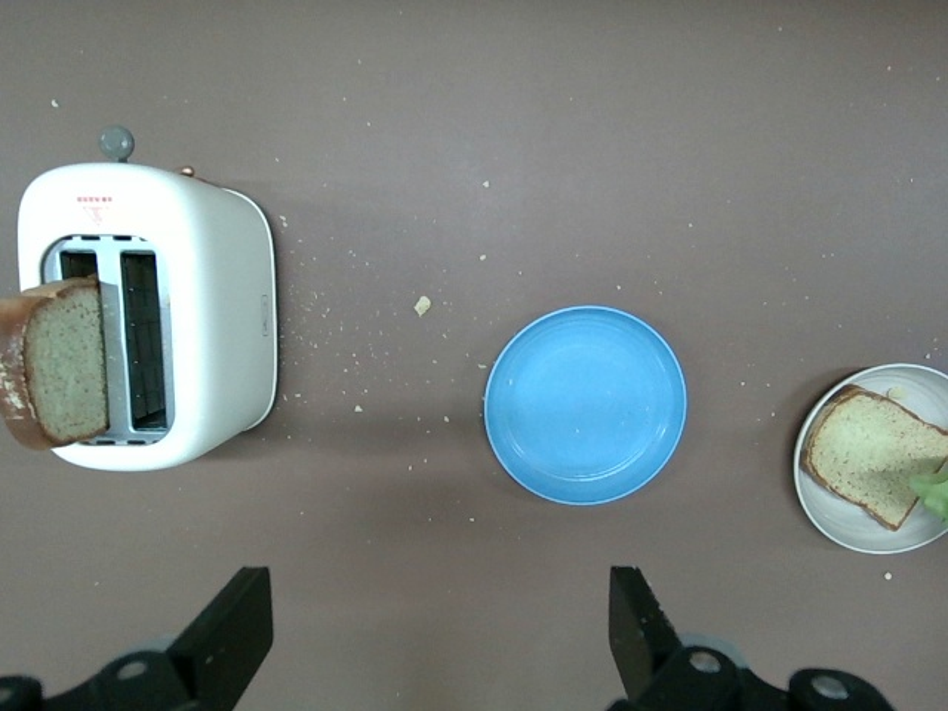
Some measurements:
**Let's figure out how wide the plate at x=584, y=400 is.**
roughly 19.8 centimetres

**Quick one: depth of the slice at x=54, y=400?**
Roughly 35.8 centimetres from the viewpoint.

